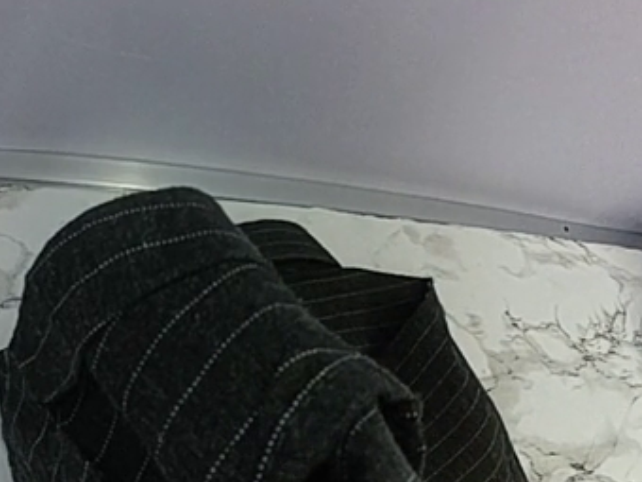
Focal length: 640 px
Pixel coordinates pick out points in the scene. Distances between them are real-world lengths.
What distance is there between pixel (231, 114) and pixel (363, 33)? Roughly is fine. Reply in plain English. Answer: The distance from pixel (231, 114) to pixel (363, 33) is 94 millimetres.
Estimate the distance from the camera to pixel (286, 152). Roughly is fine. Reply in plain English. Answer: The estimated depth of pixel (286, 152) from the camera is 414 millimetres.
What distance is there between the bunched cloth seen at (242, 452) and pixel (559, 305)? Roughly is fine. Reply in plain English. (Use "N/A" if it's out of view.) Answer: Measured in 3D, the distance from the bunched cloth seen at (242, 452) to pixel (559, 305) is 440 millimetres.
